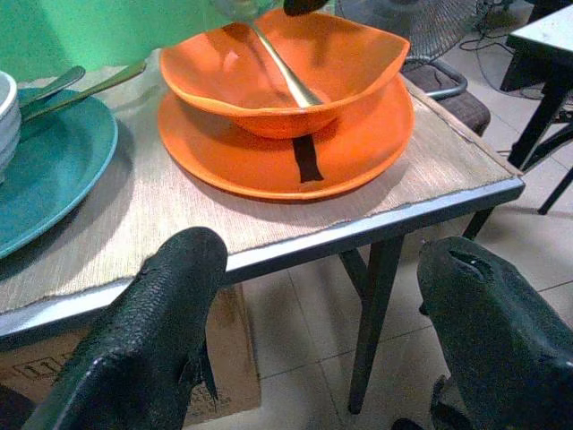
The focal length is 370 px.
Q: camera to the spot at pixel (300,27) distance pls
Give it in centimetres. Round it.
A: 34
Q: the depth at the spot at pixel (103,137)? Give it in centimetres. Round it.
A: 27
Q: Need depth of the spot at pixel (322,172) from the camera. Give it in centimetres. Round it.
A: 26
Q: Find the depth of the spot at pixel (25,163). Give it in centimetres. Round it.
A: 29
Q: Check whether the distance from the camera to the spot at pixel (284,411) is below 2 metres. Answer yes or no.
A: yes
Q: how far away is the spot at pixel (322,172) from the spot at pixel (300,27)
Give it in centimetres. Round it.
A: 16
